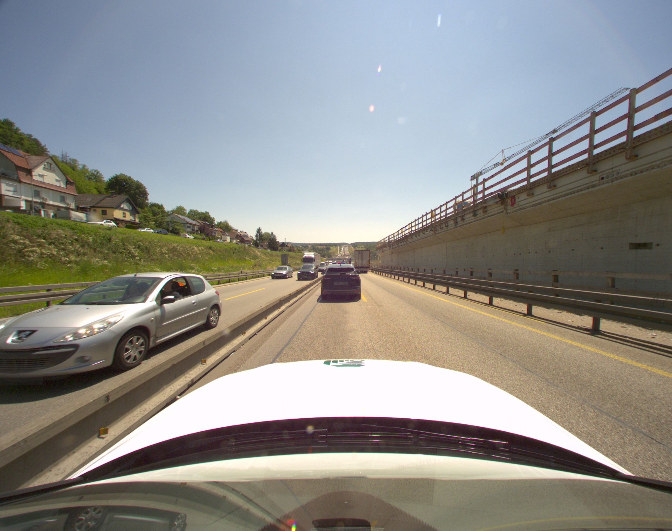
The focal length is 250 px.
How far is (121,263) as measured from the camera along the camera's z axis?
2529cm

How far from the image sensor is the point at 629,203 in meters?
8.15

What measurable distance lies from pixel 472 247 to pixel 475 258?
2.84 ft

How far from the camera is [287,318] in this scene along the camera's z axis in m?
7.42

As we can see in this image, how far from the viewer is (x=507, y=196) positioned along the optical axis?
12758mm

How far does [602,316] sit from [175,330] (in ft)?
28.5

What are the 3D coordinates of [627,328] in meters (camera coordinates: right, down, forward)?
(6.67, 1.48, 5.84)

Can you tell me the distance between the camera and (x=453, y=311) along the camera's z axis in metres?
8.25

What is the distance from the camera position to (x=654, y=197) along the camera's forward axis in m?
7.54

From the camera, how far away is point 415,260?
32602 millimetres

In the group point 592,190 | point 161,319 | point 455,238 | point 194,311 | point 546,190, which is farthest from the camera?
point 455,238

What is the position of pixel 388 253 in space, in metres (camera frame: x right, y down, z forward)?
(9.62, -2.04, 51.00)

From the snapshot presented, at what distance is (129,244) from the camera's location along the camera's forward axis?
96.3ft

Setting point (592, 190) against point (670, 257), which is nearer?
point (670, 257)

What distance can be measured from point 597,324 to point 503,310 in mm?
2263

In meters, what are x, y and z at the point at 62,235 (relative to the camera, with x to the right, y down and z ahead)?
(-24.64, -2.54, 22.28)

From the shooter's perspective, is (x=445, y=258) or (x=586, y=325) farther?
(x=445, y=258)

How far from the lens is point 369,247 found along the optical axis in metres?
43.0

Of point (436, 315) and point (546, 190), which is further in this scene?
point (546, 190)

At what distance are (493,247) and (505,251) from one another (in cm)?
122

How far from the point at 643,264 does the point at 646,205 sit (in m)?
1.78

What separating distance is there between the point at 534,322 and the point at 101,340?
9231 mm

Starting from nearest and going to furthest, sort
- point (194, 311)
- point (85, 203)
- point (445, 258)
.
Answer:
point (194, 311)
point (445, 258)
point (85, 203)
